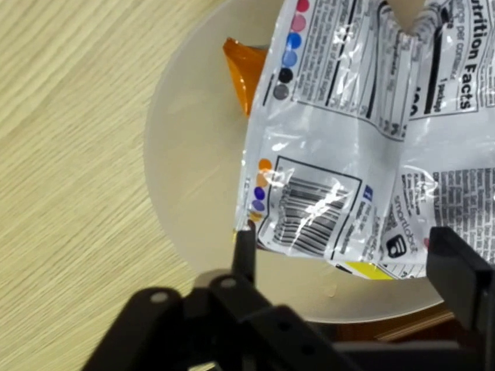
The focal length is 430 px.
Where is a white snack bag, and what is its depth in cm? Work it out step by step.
Pixel: (334, 92)
Edge pixels: (251, 112), (403, 140)
Apparent span = √((403 − 251)² + (140 − 112)²) = 155 px
Real span ≈ 6.5 cm
Distance = focal length × real span / apparent span = 430 × 6.5 / 155 = 18.0 cm
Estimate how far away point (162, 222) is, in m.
0.23
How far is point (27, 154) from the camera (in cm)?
30.6
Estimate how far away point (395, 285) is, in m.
0.28
